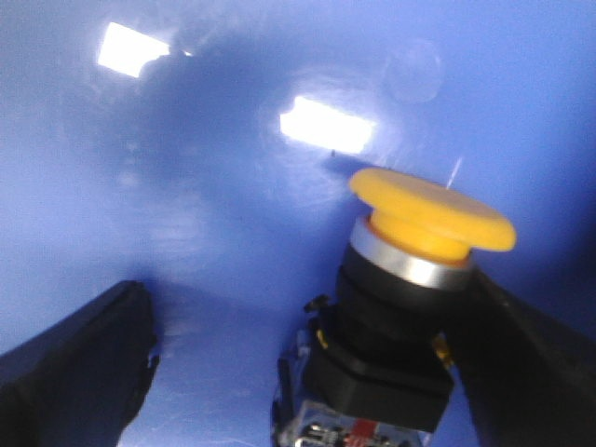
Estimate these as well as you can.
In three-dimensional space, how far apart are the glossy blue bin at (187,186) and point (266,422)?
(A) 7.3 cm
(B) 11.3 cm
A
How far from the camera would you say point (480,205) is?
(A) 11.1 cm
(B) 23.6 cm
A
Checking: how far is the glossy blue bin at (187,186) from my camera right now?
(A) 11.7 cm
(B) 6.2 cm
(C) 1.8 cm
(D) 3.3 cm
A
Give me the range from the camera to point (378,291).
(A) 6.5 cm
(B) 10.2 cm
B
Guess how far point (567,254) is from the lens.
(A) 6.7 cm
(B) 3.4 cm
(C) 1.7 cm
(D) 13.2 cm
D
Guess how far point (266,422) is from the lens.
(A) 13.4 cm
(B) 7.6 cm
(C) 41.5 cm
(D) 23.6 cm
A
